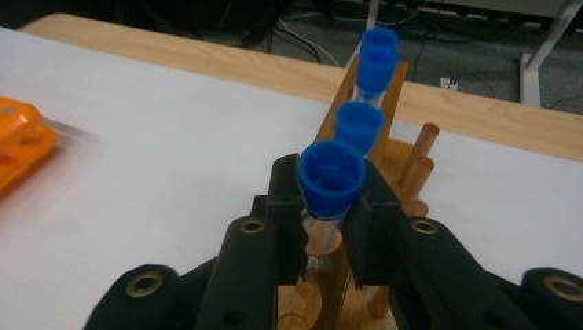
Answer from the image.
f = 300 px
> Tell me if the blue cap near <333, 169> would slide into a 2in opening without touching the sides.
Yes.
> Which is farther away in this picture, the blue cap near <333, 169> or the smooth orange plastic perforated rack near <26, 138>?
The smooth orange plastic perforated rack.
